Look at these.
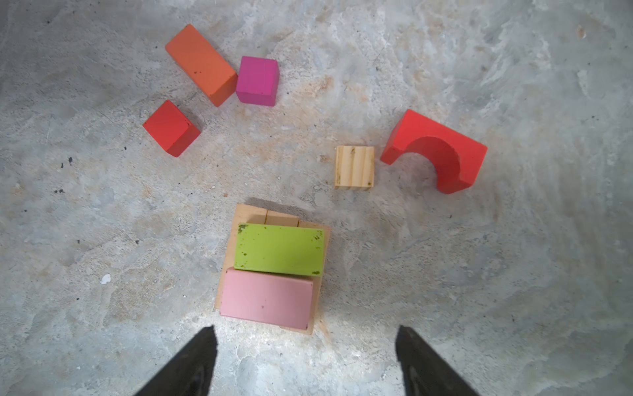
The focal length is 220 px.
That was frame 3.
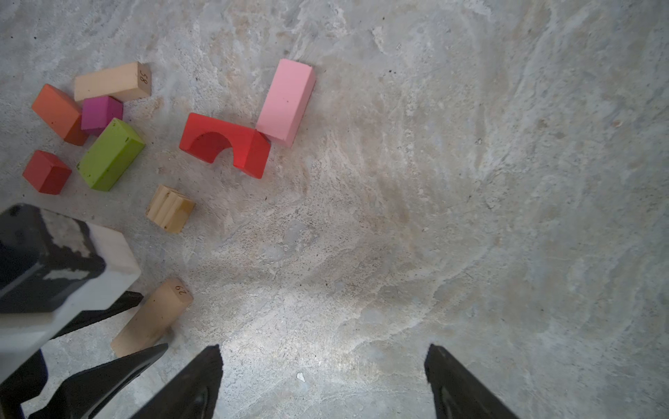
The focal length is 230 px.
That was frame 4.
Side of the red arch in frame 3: right.
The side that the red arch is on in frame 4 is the left.
